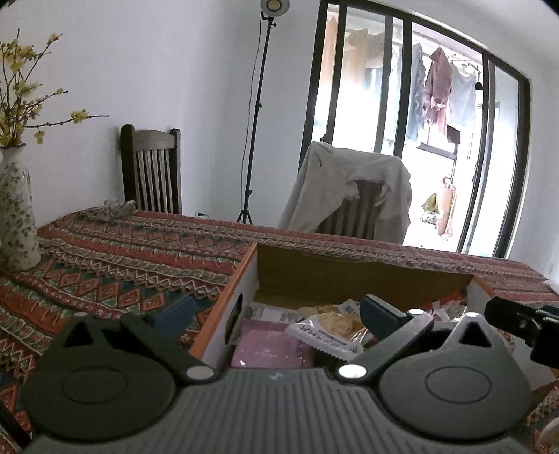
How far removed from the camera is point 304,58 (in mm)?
1616

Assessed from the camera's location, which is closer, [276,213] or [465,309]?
[465,309]

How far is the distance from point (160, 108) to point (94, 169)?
0.434m

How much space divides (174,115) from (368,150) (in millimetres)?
1503

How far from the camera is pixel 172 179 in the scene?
1.026 meters

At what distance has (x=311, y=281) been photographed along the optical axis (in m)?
0.333

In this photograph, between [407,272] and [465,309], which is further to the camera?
[407,272]

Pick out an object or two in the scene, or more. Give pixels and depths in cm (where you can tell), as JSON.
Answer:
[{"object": "tablecloth", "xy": [132, 265], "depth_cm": 35.6}, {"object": "clear cracker packet", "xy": [331, 326]}, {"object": "cardboard box", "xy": [349, 276], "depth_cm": 32.4}, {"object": "pink packet", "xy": [269, 345], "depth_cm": 19.7}, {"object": "vase", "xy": [16, 217]}]

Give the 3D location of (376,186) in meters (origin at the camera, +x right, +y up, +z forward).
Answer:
(0.438, 0.207, 1.093)

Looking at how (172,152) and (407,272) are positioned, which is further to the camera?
(172,152)

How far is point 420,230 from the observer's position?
338.4 cm

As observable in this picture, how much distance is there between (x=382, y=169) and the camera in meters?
1.066

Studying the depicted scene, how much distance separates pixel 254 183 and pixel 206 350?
1728mm

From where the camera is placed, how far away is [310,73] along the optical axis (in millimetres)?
1667

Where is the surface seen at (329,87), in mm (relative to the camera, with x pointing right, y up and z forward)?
(400, 1120, 1758)

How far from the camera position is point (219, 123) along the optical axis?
65.07 inches

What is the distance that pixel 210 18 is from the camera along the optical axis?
101.7 centimetres

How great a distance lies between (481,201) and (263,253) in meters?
2.539
